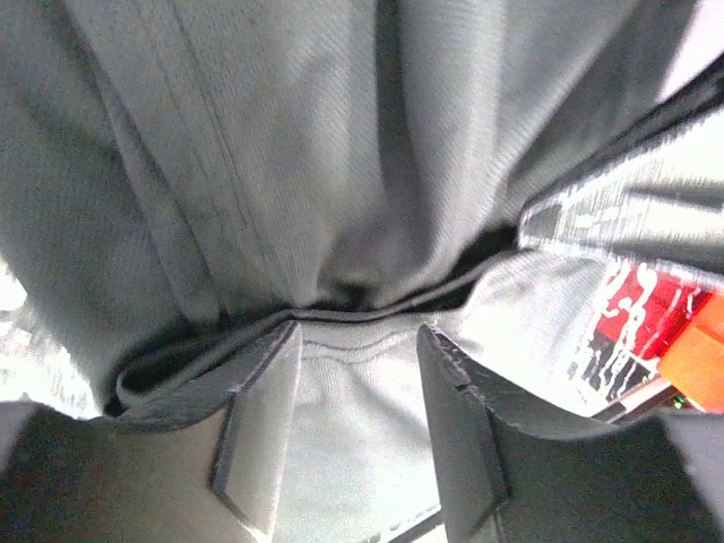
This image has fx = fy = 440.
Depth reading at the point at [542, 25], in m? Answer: 0.135 metres.
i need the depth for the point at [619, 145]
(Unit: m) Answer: 0.140 metres.
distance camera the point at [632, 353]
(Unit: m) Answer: 0.370 metres.
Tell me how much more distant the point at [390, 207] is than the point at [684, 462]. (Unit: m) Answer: 0.110 metres.
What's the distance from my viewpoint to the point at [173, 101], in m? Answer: 0.098 metres.
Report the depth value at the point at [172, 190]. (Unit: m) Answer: 0.111 metres.
